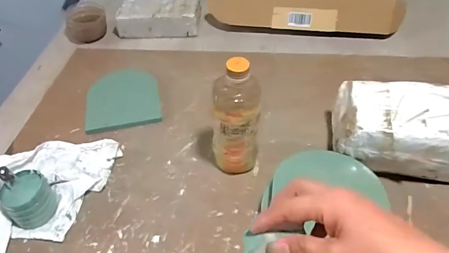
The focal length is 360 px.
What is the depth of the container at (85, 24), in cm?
93.5
